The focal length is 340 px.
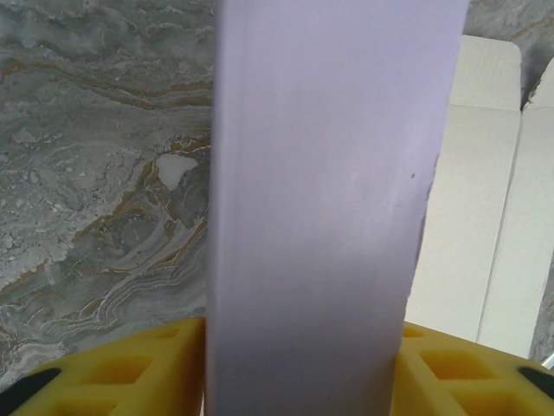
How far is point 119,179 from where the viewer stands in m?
0.184

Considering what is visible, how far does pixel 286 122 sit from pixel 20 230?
0.189 metres

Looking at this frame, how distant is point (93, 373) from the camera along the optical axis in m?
0.065

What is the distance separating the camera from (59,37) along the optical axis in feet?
0.547

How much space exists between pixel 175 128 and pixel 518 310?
0.263 meters

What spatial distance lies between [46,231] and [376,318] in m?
0.187

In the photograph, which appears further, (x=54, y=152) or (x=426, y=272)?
(x=426, y=272)

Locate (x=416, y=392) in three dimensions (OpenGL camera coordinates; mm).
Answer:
(24, -33, -60)

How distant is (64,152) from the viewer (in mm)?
177

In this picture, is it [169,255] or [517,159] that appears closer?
[169,255]

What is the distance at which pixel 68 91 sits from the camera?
0.172 m

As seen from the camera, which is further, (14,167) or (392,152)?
(14,167)

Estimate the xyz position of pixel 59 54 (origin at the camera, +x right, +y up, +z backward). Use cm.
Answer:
(-11.1, 7.7, -16.8)

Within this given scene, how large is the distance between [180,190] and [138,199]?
24 millimetres

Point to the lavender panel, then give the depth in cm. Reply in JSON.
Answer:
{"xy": [320, 199], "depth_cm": 6.2}

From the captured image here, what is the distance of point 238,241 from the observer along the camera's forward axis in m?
0.062

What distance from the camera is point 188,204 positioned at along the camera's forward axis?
192mm

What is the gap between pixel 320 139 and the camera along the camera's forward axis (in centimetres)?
6.0
